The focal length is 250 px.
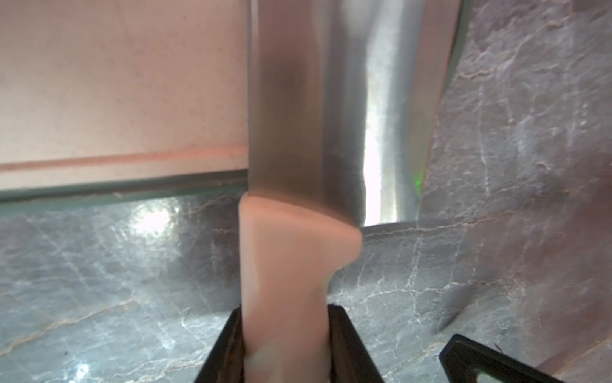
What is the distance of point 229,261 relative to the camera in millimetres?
92

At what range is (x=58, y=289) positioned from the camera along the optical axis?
0.265ft

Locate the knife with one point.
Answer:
(315,126)

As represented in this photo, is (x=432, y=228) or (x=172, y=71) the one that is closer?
(x=172, y=71)

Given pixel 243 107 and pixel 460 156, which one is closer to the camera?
pixel 243 107

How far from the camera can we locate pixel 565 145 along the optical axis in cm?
10.6

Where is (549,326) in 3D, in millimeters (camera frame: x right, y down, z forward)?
(140, 72, 162)

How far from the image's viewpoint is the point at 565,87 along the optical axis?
0.309 feet

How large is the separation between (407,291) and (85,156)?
5.03 inches

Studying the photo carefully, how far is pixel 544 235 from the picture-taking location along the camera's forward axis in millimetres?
126

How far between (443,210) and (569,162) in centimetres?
5.6

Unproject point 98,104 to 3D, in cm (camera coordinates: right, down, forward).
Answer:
(-4.9, -1.9, 5.6)

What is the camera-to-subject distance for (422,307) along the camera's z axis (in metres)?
0.13

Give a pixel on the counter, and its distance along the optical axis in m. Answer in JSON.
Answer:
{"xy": [84, 284], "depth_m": 0.082}

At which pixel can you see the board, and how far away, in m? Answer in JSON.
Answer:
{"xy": [84, 48], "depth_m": 0.051}

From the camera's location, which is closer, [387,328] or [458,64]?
[458,64]

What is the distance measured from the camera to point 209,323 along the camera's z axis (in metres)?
0.10

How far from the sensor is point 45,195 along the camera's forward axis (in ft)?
0.20

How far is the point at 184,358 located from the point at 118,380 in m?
0.03

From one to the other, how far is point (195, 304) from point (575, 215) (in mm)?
170
